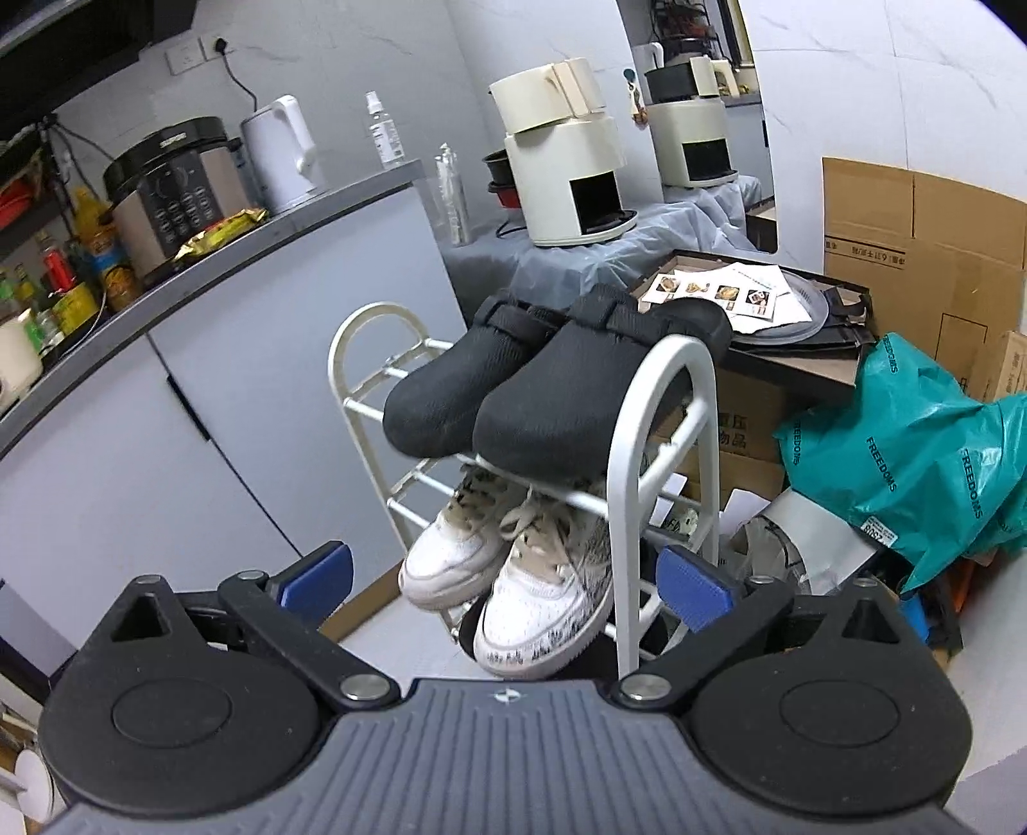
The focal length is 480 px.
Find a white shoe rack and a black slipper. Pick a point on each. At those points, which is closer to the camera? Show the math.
White shoe rack: pixel (633, 494), depth ≈ 31.8 cm
Black slipper: pixel (433, 407), depth ≈ 40.5 cm
Depths: 31.8 < 40.5
Answer: white shoe rack
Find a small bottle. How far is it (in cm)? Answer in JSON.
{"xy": [383, 128], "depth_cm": 64.1}
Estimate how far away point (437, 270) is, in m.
0.796
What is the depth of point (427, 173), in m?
1.184
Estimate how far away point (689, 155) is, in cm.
102.8
